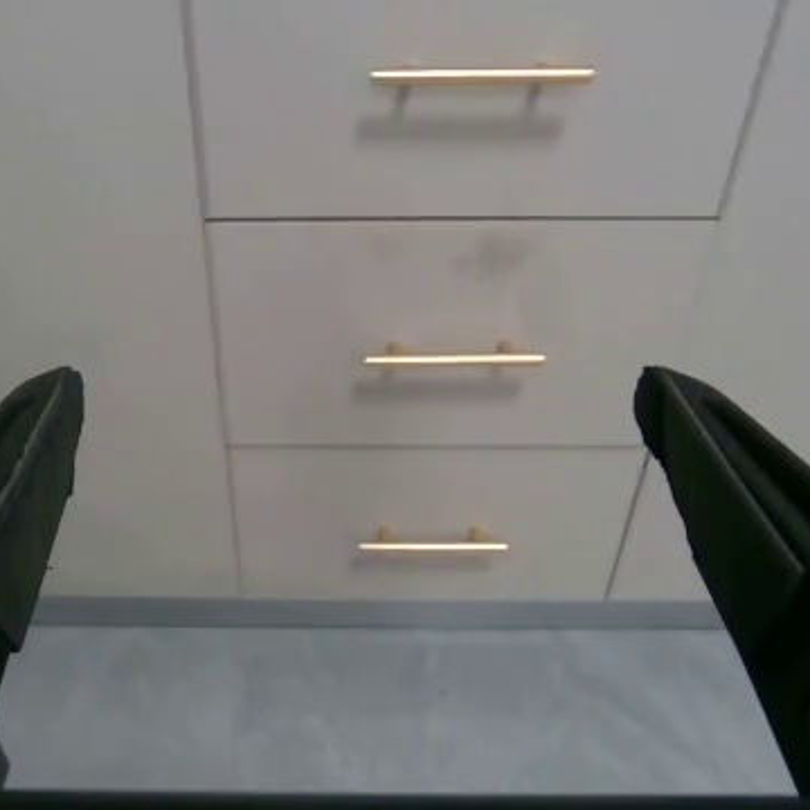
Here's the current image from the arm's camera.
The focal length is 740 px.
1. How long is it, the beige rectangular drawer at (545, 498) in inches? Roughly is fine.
16 inches
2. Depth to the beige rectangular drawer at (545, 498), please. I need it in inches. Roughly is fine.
29 inches
